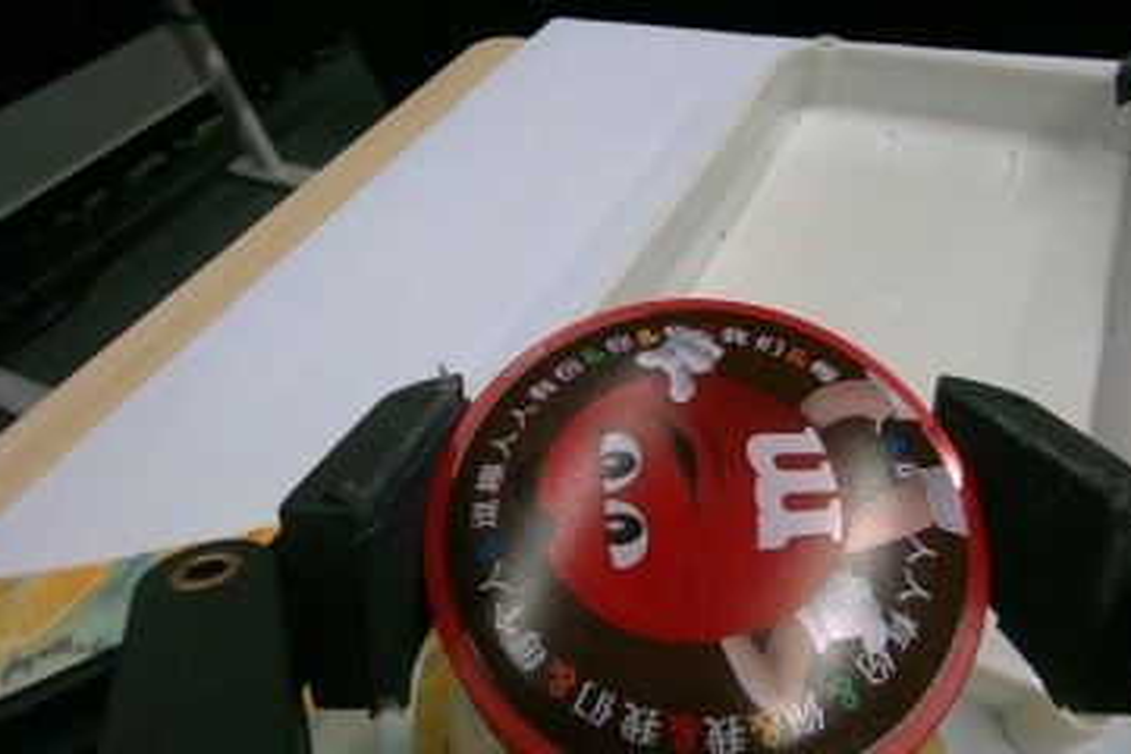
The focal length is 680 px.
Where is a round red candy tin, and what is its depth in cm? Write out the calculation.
Position in the image: (708, 567)
Edges: (431, 526), (978, 526)
Span in the image = 978 - 431 = 547 px
Real span ≈ 6.1 cm
Depth = focal length × real span / span in the image = 680 × 6.1 / 547 = 7.6 cm
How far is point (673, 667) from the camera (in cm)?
6.8
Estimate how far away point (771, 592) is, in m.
0.072
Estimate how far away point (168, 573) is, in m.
0.063
